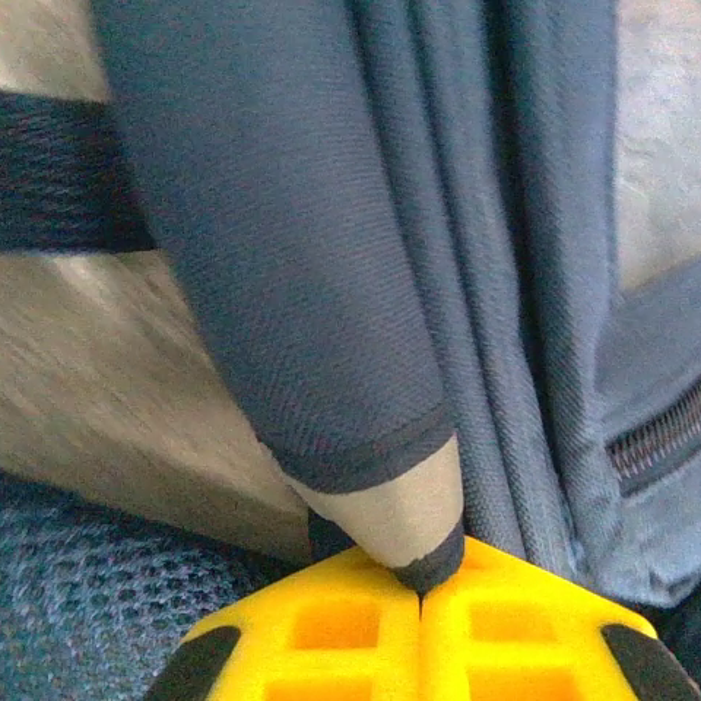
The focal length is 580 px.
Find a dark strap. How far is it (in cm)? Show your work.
Location: (29, 168)
Edges: (44, 98), (44, 250)
Size in the image = 250 - 98 = 152 px
Physical size ≈ 2.3 cm
Distance from the camera = focal length × physical size / size in the image = 580 × 2.3 / 152 = 8.8 cm
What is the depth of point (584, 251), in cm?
12.5
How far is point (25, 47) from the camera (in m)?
0.086
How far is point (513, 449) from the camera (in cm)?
11.8
